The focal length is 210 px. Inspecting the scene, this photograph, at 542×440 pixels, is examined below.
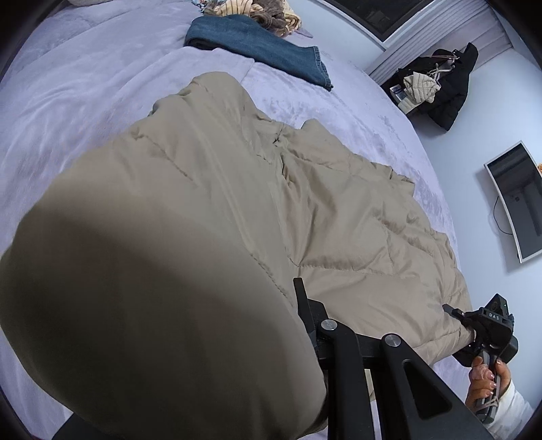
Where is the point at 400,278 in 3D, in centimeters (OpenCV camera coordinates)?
(16.3, 5.9, 22.1)

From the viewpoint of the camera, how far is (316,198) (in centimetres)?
22.1

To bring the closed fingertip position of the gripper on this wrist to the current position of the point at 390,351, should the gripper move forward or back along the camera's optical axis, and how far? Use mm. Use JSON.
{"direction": "back", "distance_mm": 74}

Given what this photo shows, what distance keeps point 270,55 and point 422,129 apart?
199.4cm

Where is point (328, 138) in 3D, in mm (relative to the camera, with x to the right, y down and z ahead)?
(89, -142, 291)

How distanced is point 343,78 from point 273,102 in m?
0.64

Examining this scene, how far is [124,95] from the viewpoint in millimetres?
183

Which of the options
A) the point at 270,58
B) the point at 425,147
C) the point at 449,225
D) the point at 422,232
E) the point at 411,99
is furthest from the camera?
the point at 425,147

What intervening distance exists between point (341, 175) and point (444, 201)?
0.76 meters

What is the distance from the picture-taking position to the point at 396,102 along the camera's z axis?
1.40 meters

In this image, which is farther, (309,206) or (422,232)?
(422,232)

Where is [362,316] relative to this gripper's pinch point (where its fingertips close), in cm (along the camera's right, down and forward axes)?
(8.6, 4.5, 4.2)

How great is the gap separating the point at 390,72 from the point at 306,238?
82.27 inches

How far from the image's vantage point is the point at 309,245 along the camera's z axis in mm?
188

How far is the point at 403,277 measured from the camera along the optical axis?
228 millimetres

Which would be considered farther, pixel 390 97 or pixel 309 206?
pixel 390 97

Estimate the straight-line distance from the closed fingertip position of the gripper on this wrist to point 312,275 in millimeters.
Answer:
59

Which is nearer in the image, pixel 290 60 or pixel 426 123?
pixel 290 60

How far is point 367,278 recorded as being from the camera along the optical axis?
19.9cm

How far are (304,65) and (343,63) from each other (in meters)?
0.73

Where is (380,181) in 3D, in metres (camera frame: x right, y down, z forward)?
(0.177, -0.081, 0.297)

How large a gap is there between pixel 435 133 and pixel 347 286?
2.17 metres

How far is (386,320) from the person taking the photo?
7.10 inches

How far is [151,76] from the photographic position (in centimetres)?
21.6

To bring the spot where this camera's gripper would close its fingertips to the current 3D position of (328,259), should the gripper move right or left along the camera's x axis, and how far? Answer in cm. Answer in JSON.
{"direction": "right", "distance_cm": 5.4}

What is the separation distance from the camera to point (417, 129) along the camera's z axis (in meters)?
1.59

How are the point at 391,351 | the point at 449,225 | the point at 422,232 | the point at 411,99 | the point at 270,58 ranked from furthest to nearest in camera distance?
the point at 411,99 → the point at 449,225 → the point at 270,58 → the point at 422,232 → the point at 391,351
